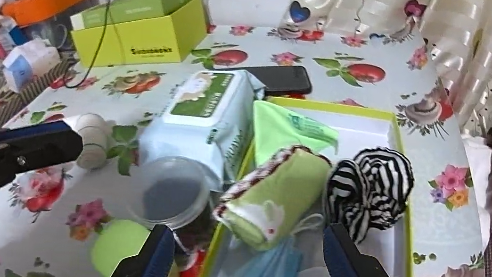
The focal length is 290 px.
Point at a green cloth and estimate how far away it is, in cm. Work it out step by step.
Position in the image: (280, 128)
Endpoints: (254, 133), (335, 129)
Size in the image = sqrt((335 - 254)**2 + (133 - 129)**2) = 81 px
True size ~ 8.2 cm
Depth = focal length * true size / size in the image = 290 * 8.2 / 81 = 29.4 cm
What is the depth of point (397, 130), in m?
0.29
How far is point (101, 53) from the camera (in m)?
0.54
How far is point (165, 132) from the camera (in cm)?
27.9
